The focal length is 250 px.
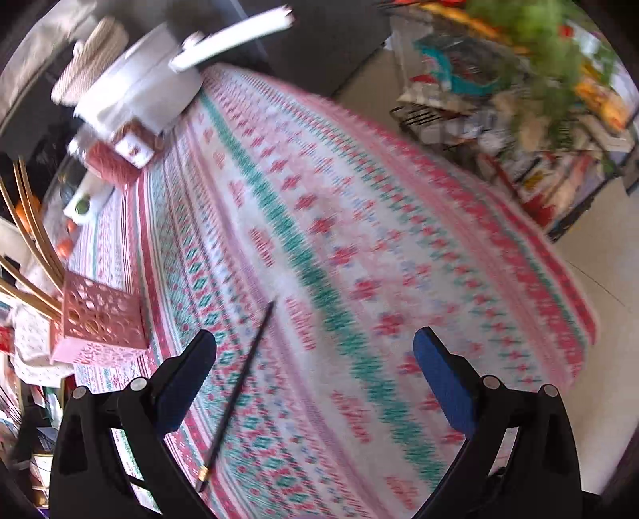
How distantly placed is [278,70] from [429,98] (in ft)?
1.205

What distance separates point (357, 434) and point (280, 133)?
0.266 meters

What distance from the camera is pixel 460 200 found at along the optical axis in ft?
0.463

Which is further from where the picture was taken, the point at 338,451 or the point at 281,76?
the point at 281,76

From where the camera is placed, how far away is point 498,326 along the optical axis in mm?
110

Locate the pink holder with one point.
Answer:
(104, 319)

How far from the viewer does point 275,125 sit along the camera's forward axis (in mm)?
235

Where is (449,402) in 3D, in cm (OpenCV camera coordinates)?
(4.9, 5.0, 7.0)

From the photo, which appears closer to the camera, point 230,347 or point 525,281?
point 525,281

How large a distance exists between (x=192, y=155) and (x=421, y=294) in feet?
1.020

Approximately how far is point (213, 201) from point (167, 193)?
0.102m

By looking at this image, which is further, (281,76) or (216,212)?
(281,76)

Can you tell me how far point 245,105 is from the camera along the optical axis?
27.5 cm

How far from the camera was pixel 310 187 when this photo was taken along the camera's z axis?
18.8 centimetres

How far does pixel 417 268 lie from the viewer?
138mm

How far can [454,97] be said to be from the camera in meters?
0.172

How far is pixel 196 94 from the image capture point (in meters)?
0.355

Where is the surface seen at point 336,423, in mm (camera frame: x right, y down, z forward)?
(13, 94, 123)
